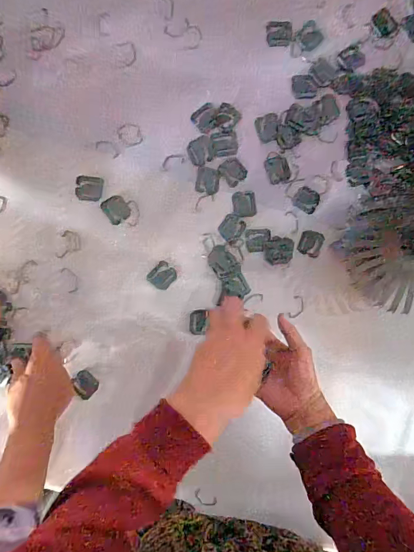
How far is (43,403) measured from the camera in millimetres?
473

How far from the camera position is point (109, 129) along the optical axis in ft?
1.805

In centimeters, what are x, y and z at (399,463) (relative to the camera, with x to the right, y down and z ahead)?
(30.2, 29.5, 59.1)

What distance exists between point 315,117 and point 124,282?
15.24 inches

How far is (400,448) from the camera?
59.5cm

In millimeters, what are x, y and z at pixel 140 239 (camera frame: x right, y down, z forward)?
(-100, -56, 570)

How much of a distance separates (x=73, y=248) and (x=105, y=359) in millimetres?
173

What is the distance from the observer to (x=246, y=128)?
565 millimetres

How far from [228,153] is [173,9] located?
0.222 metres

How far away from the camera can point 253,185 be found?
0.573 metres

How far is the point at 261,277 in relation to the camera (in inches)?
22.85

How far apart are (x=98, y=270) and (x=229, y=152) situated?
0.267 m

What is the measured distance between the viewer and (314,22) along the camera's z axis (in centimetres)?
56.9

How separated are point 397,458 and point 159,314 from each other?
0.439 meters

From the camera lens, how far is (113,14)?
54.4 cm

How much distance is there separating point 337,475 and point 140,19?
2.120ft

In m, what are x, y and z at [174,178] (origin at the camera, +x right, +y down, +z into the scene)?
(-0.048, -0.147, 0.566)

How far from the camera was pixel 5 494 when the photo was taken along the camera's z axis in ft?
1.382
